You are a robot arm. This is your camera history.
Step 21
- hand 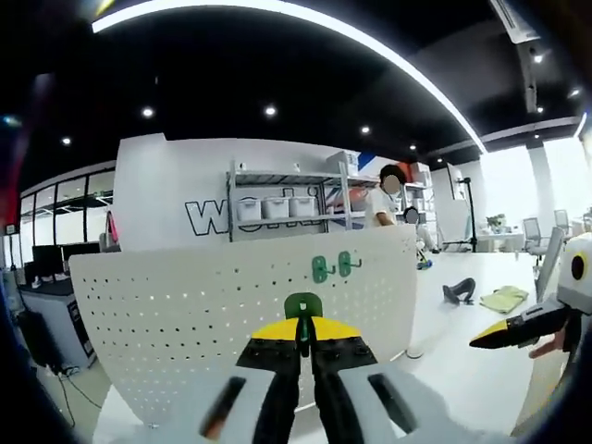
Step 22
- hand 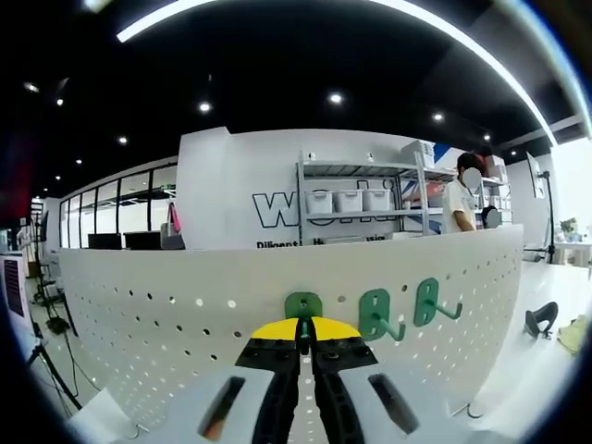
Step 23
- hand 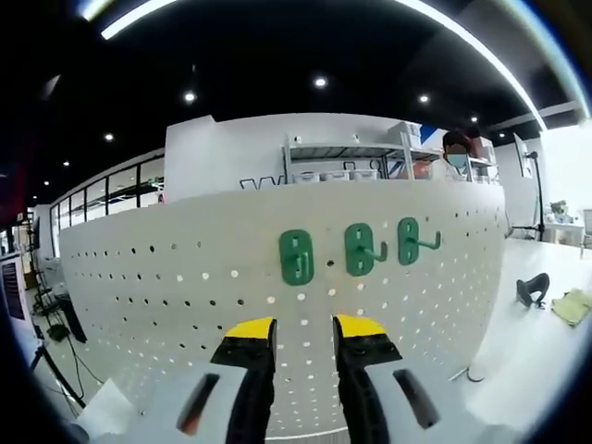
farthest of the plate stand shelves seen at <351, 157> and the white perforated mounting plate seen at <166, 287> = The plate stand shelves.
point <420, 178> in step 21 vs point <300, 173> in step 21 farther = Point <420, 178> in step 21.
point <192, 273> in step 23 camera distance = 0.14 metres.
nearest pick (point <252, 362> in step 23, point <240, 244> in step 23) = Point <252, 362> in step 23.
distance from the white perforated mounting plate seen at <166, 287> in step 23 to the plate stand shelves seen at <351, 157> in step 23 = 2.81 metres.
